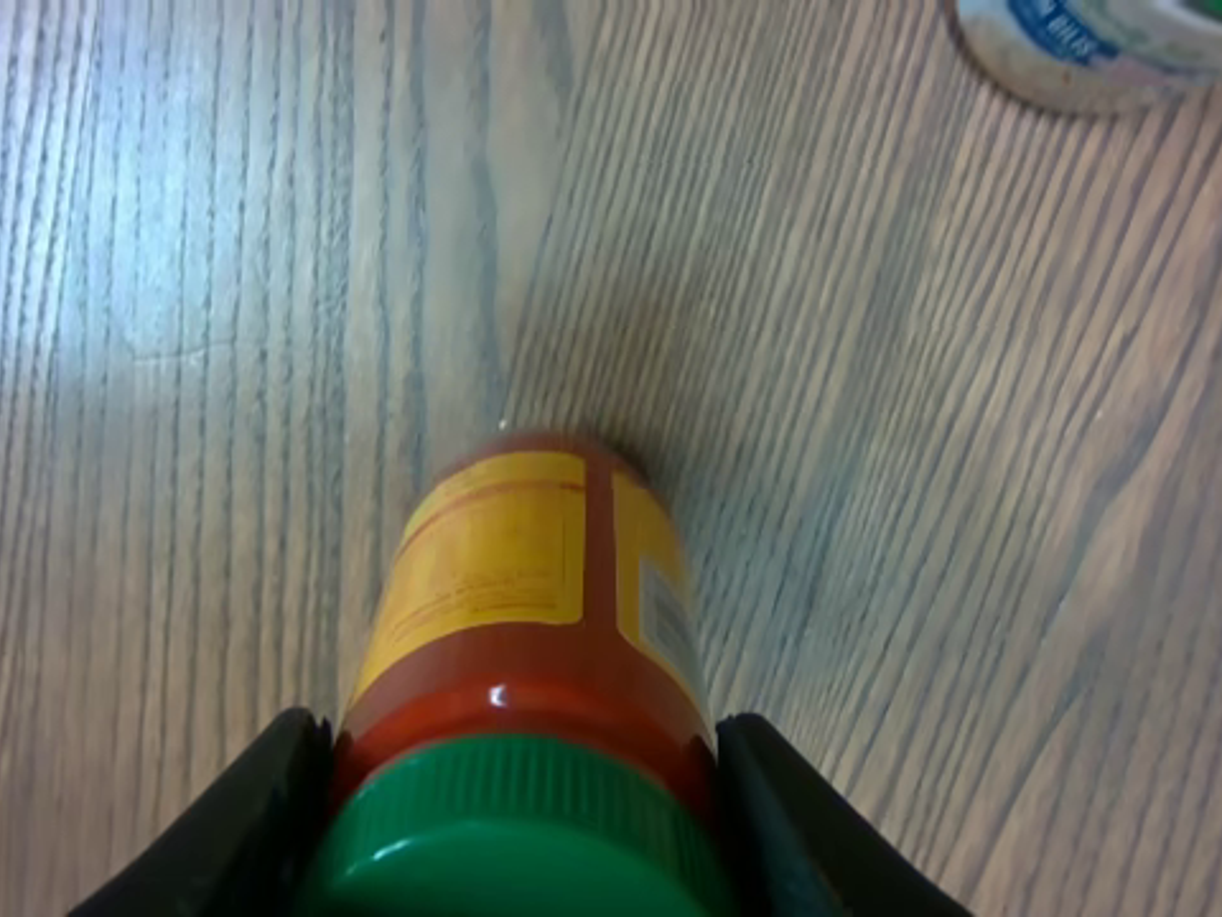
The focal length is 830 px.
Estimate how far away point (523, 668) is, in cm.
8.2
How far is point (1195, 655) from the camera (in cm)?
20.7
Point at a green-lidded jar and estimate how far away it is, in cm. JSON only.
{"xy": [502, 824], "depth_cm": 6.5}
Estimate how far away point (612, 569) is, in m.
0.11
